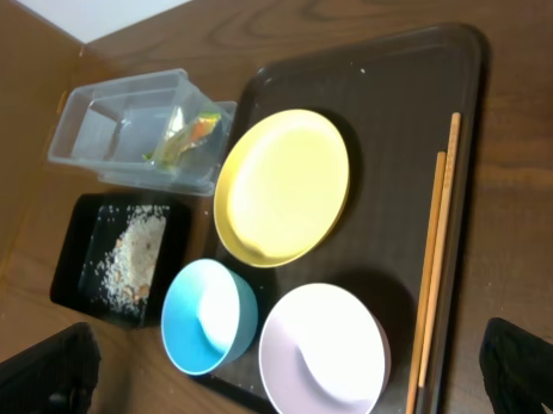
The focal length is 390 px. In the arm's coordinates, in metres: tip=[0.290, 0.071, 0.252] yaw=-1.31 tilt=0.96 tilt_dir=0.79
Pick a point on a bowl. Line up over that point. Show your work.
Bowl: at (324, 345)
Where the gripper would land: (481, 357)
Error right in the picture ~ -0.131 m
Error up in the picture ~ 0.010 m
Picture right, in the arm's axes = (cos(yaw), sin(yaw)) = (cos(-1.31), sin(-1.31)) = (0.258, -0.966)
Picture up, in the arm's axes = (-sin(yaw), cos(yaw)) = (0.966, 0.258)
Move = error right * picture right + error up * picture up = -0.131 * (0.258, -0.966) + 0.010 * (0.966, 0.258) = (-0.024, 0.129) m
Target = tip + move = (0.290, 0.071) + (-0.024, 0.129) = (0.266, 0.200) m
Distance to move = sqrt((-0.024)**2 + 0.129**2) = 0.131 m
Lined up before the move (within 0.02 m)? 0.131 >= 0.02, so no
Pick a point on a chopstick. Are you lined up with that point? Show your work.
Chopstick: at (441, 154)
Where the gripper would land: (481, 357)
Error right in the picture ~ -0.005 m
Error up in the picture ~ 0.171 m
Picture right, in the arm's axes = (cos(yaw), sin(yaw)) = (cos(-1.31), sin(-1.31)) = (0.258, -0.966)
Picture up, in the arm's axes = (-sin(yaw), cos(yaw)) = (0.966, 0.258)
Move = error right * picture right + error up * picture up = -0.005 * (0.258, -0.966) + 0.171 * (0.966, 0.258) = (0.164, 0.049) m
Target = tip + move = (0.290, 0.071) + (0.164, 0.049) = (0.454, 0.120) m
Distance to move = sqrt(0.164**2 + 0.049**2) = 0.171 m
Lined up (within 0.02 m)? 0.171 >= 0.02, so no
